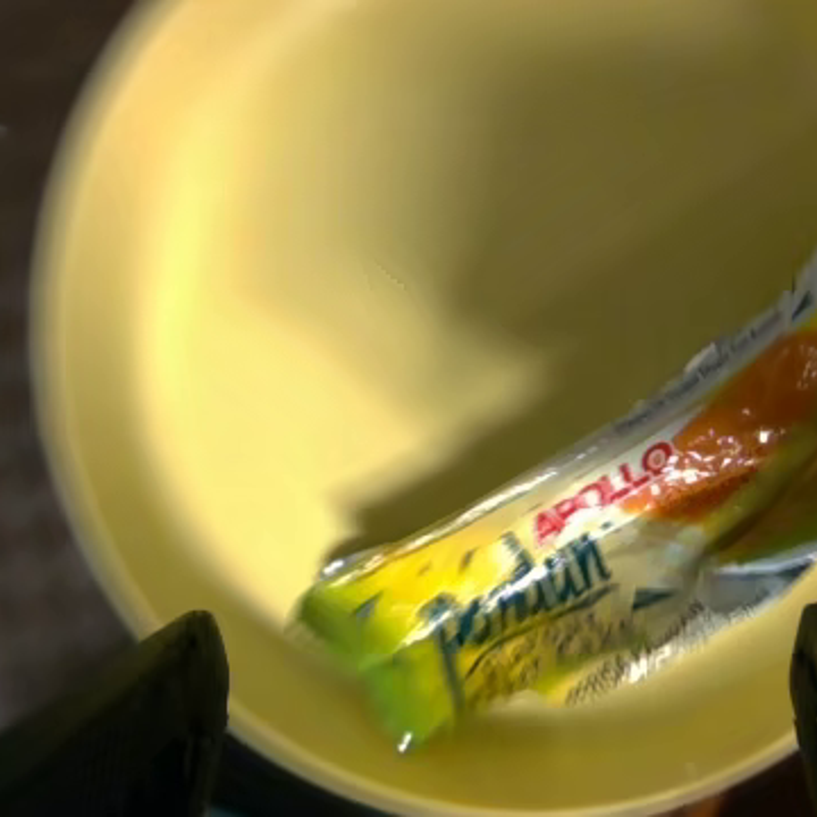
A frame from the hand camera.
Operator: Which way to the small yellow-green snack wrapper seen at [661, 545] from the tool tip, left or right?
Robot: Right.
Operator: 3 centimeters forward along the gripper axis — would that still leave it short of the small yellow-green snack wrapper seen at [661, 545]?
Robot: Yep.
